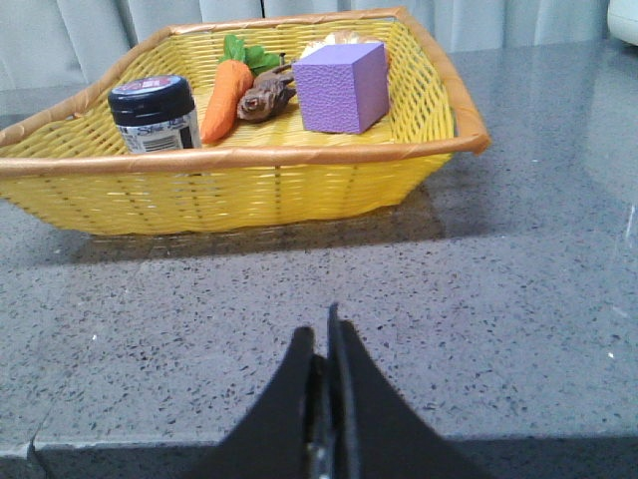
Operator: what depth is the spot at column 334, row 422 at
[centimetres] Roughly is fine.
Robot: 9 cm
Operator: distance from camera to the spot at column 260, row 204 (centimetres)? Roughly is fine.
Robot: 28 cm
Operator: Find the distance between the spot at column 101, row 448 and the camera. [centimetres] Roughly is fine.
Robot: 18 cm
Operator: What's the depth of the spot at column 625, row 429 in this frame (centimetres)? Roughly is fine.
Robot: 17 cm
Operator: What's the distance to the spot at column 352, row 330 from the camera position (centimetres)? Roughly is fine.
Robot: 11 cm
